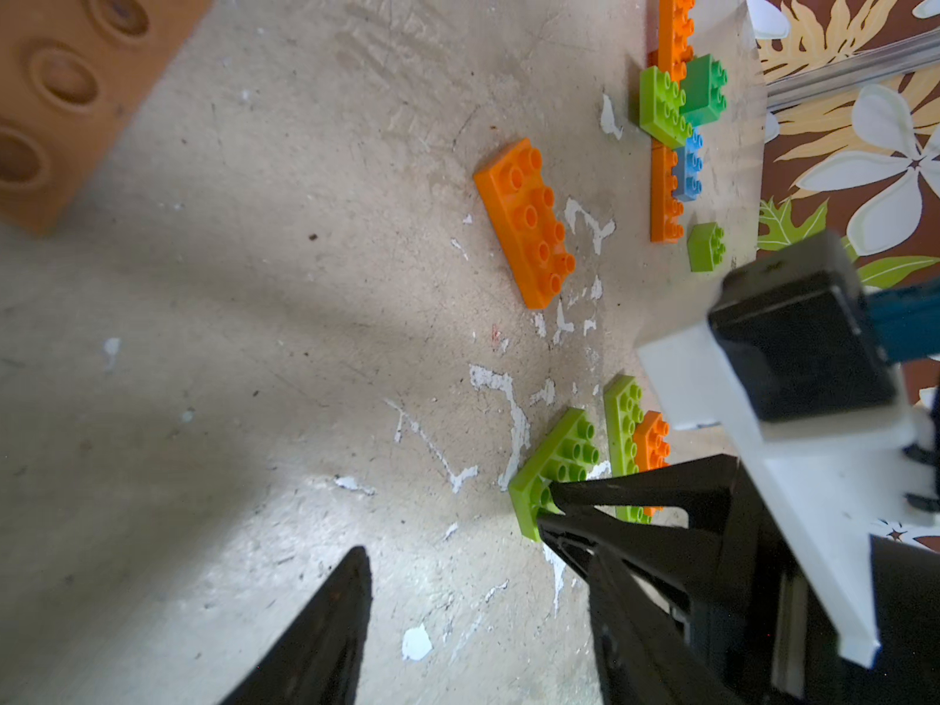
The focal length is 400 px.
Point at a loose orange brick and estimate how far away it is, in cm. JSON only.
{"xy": [526, 222], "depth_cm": 16.3}
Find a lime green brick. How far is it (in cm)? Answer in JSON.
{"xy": [560, 464], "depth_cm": 19.7}
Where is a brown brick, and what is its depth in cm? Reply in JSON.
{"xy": [17, 104], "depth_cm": 6.6}
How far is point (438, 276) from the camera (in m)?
0.148
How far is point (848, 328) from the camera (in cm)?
7.8
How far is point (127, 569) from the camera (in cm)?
8.7
